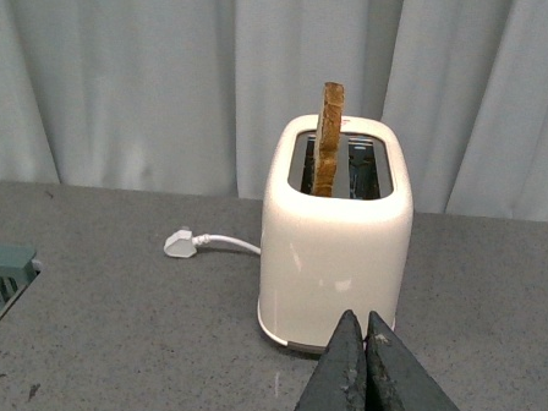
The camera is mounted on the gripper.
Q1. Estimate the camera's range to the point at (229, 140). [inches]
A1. approximately 28.2 in

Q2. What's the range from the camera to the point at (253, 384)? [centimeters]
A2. approximately 43.7 cm

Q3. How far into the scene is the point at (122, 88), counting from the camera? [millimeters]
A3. approximately 699 mm

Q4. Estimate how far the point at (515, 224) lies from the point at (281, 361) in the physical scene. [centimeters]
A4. approximately 43.0 cm

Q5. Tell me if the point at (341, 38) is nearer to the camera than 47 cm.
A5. no

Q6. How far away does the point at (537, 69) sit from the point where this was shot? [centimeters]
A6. approximately 58.3 cm

